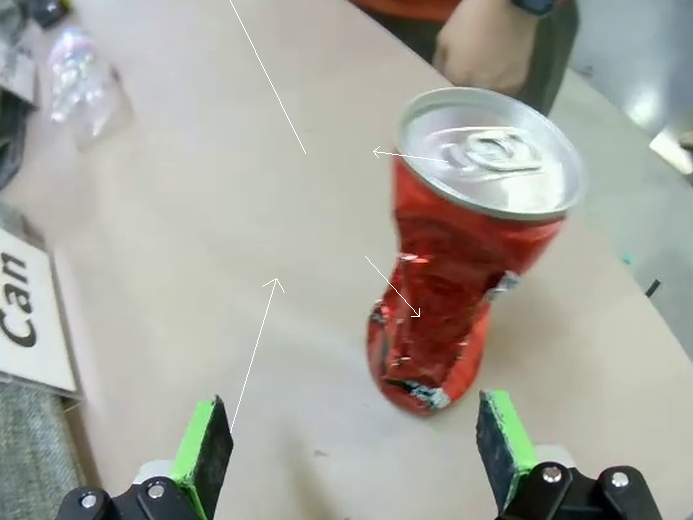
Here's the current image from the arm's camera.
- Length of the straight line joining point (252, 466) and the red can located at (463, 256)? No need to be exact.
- 15 centimeters
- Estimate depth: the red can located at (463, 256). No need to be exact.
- 11 centimeters
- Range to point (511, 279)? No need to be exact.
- 12 centimeters
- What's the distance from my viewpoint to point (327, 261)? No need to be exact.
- 25 centimeters
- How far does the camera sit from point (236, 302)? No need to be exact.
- 24 centimeters
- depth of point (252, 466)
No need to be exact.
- 20 centimeters
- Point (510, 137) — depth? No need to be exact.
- 12 centimeters
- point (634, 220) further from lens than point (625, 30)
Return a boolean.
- false
